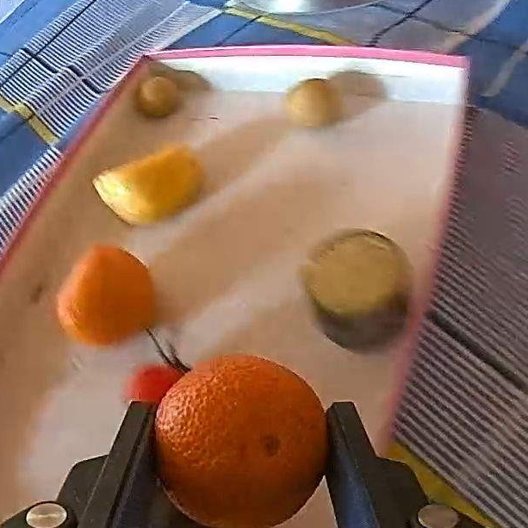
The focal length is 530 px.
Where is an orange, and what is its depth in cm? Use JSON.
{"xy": [244, 442], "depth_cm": 10.0}
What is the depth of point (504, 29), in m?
0.259
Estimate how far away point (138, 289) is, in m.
0.209
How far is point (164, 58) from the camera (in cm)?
29.5
